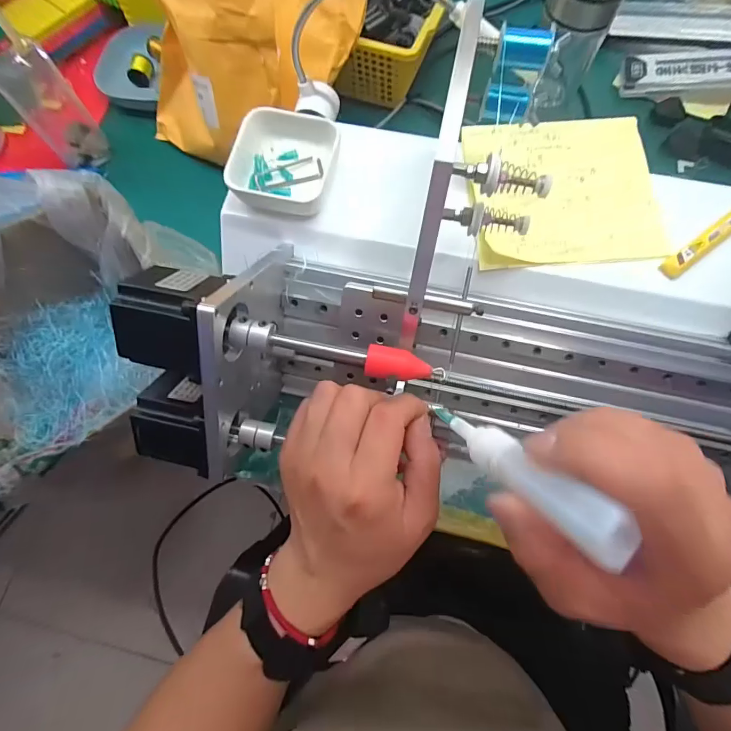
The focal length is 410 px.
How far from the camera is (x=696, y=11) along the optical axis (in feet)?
1.794

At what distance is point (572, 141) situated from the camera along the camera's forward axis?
0.344 metres

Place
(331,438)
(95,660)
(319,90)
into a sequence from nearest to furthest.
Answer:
(331,438), (319,90), (95,660)

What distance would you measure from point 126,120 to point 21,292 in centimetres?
31.0

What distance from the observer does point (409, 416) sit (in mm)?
253

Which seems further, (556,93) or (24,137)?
(24,137)

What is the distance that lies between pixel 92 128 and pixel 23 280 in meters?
0.260

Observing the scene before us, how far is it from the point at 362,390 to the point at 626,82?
0.607m

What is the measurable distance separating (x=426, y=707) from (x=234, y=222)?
414mm

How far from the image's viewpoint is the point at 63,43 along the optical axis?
0.544m

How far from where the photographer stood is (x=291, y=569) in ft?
0.897

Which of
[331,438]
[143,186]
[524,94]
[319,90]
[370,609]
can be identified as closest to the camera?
[331,438]

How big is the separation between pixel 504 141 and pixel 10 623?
5.222ft

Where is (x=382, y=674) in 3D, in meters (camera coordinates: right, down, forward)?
(0.015, 0.268, 0.372)

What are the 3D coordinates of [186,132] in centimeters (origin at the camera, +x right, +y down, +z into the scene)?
(-22.7, -29.6, 50.9)

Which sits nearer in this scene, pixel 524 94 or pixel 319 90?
pixel 524 94

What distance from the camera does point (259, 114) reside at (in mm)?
327

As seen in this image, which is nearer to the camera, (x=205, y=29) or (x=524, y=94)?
(x=524, y=94)

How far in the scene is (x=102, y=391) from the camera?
39.6 cm

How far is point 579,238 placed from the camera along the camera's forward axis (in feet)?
1.073

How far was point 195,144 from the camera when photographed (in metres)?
0.514

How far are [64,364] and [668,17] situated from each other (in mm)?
881

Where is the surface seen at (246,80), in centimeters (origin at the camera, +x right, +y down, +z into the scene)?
(-12.2, -29.3, 40.9)
